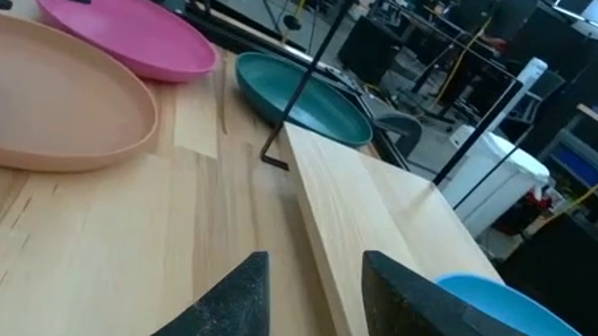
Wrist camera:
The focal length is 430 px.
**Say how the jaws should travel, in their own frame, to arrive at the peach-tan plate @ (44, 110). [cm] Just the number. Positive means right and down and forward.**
-19, 0, 22

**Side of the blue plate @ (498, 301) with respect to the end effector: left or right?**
right

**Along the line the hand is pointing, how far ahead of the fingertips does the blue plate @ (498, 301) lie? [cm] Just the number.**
14

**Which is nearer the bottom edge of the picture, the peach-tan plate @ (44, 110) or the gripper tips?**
the gripper tips

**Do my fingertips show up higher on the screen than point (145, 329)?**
yes

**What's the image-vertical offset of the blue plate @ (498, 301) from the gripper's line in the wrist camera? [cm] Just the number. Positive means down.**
11

